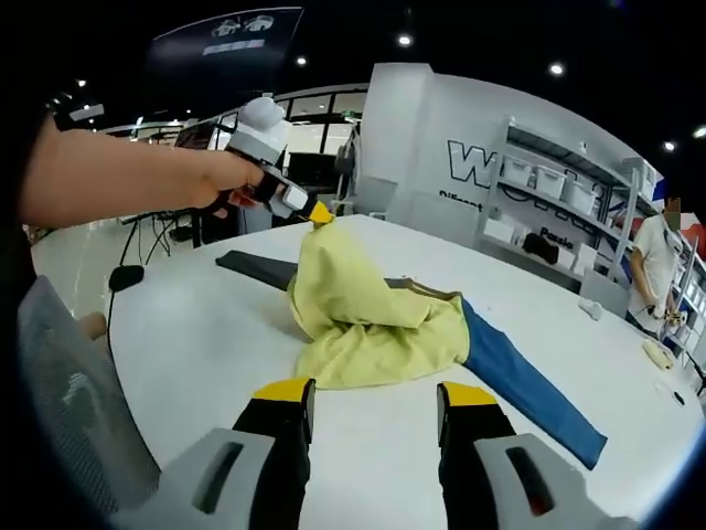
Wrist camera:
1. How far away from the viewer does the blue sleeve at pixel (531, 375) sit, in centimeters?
29.5
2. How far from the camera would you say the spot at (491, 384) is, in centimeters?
27.8
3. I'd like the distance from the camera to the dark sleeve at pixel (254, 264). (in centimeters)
47.7
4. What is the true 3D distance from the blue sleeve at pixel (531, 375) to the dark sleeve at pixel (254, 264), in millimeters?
590
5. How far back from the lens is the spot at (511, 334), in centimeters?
40.9
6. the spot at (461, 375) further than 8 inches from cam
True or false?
true
